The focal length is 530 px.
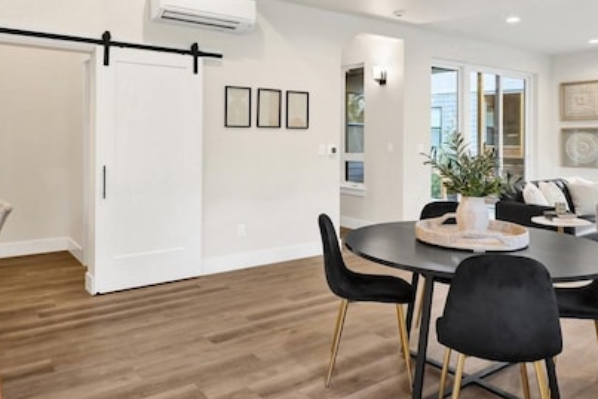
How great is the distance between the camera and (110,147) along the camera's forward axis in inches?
166

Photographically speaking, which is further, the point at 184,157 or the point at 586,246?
the point at 184,157

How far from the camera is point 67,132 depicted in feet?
19.6

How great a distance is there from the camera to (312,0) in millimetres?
5136

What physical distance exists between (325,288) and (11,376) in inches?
95.9

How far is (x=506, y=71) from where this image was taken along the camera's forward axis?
8.00m

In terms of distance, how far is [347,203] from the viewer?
24.6 ft

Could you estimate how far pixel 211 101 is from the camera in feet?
15.8

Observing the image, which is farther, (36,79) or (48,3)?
(36,79)

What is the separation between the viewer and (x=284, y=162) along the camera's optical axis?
5351 mm

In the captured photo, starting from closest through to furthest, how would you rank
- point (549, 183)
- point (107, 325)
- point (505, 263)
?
point (505, 263), point (107, 325), point (549, 183)

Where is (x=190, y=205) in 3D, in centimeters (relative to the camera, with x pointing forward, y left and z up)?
(469, 96, -5)

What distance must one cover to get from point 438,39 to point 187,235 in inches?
169

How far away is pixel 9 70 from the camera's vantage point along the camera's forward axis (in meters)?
5.57

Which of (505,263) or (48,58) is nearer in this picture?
(505,263)

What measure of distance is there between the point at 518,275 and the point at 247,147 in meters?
3.59

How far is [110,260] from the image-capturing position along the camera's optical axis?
4.28 m

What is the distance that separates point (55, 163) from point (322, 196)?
9.88 feet

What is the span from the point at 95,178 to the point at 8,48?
240 cm

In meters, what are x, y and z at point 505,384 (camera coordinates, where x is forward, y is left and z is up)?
(2.68, -1.04, -0.94)

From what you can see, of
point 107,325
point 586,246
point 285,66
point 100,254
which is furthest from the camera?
point 285,66

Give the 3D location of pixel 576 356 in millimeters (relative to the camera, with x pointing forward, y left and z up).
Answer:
(3042, -1589, -901)

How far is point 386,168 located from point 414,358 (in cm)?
421
